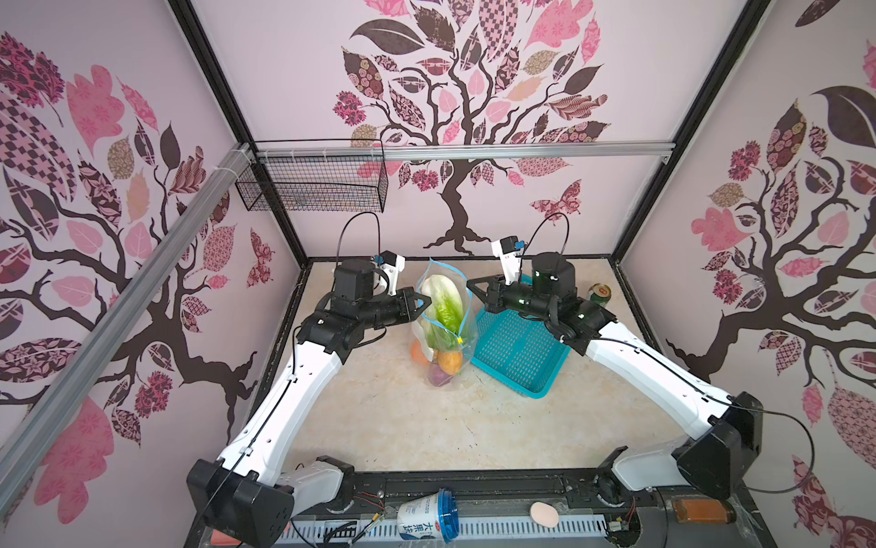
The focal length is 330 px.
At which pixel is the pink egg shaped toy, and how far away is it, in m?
(546, 515), 0.717 m
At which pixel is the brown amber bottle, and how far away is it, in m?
(685, 510), 0.697 m
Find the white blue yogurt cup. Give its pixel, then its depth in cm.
(437, 514), 65.4 cm
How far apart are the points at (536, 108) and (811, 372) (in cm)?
81.2
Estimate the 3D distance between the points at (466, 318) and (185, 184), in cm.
67.2
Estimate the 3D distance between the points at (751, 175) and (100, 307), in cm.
128.4
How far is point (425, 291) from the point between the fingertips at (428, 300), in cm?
4.6
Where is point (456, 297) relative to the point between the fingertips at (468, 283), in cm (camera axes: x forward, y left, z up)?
4.5, 2.6, -3.3
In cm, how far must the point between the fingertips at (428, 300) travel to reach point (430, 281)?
6.7
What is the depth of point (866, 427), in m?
0.540
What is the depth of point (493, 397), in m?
0.908
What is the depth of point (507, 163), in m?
1.002
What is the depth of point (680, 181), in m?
0.960
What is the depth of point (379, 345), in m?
1.012
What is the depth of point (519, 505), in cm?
74.6
